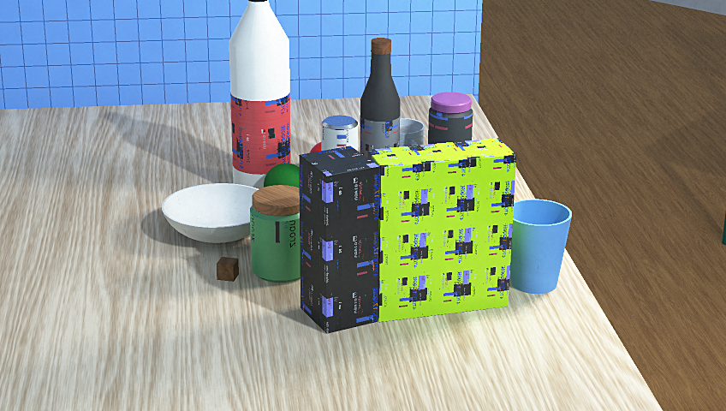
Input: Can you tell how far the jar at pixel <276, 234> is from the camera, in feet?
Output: ~6.0 feet.
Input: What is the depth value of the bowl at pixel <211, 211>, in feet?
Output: ~6.7 feet.
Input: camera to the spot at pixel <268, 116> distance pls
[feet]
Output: ~6.8 feet.
